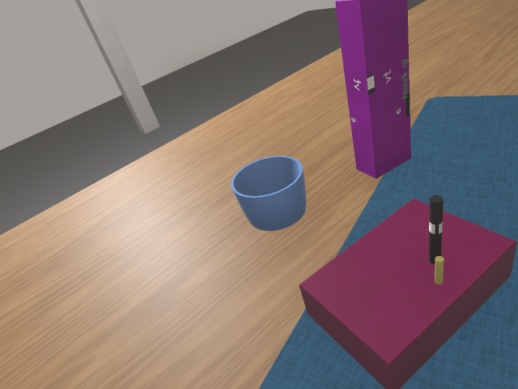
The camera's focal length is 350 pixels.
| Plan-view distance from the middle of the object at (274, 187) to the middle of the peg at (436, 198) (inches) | 6.4 inches |
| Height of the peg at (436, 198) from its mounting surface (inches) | 1.9 inches |
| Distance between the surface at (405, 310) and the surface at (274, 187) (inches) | 7.9 inches |
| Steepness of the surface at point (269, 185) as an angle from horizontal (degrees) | 81 deg |
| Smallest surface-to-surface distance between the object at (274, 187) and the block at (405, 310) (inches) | 3.2 inches |
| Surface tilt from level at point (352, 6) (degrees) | 90 deg |
